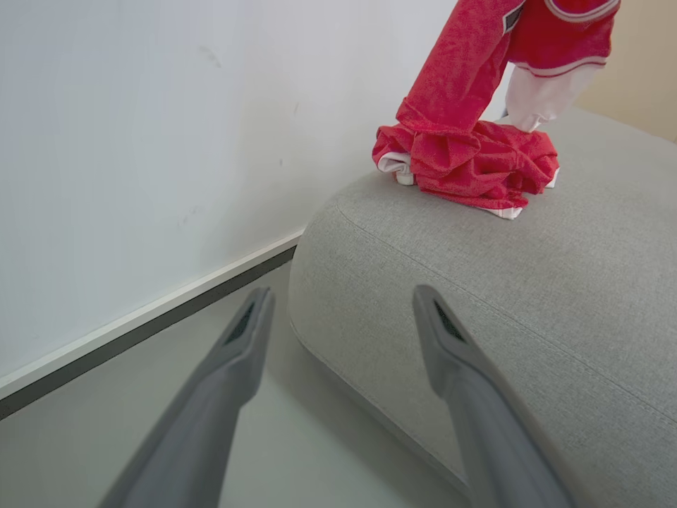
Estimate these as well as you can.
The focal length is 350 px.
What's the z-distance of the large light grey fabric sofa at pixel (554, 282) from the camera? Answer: 341 mm
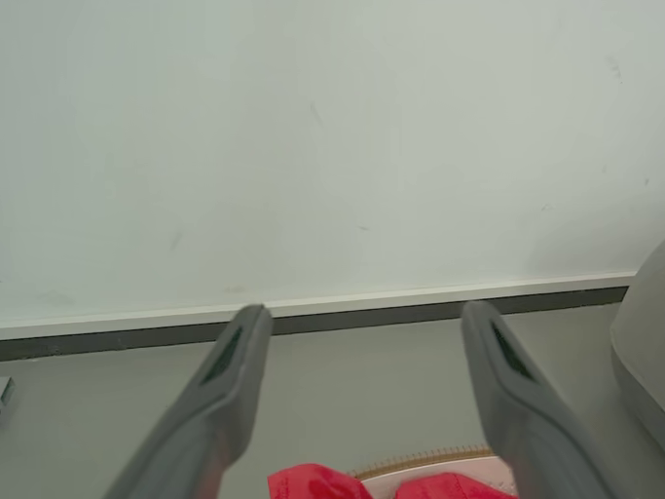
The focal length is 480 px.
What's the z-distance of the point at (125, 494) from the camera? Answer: 64 mm
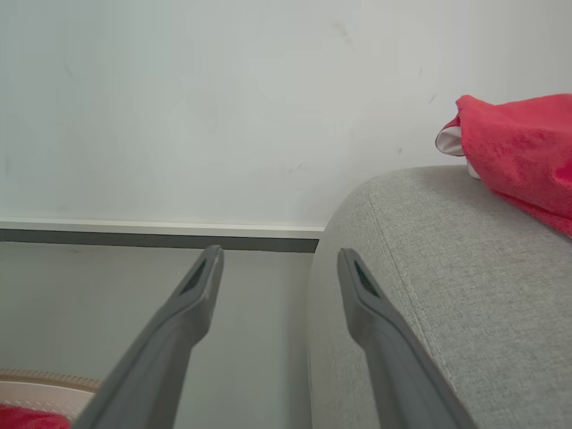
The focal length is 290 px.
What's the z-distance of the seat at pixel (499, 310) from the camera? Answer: 152 mm
